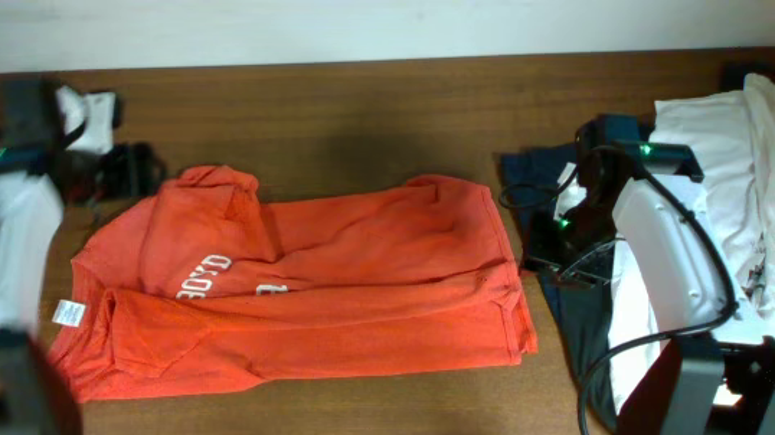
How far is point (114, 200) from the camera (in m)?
0.766
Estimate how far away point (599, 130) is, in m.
0.692
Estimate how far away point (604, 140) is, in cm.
67.7
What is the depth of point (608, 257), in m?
0.763
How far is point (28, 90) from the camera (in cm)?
64.1
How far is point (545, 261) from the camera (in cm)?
74.8
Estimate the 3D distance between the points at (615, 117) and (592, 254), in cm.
14.6
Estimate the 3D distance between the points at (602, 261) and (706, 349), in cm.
32.2
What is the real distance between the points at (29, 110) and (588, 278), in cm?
63.6
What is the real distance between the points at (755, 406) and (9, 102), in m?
0.693
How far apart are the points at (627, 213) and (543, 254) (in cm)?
17.2
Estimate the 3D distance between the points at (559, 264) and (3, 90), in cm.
61.6
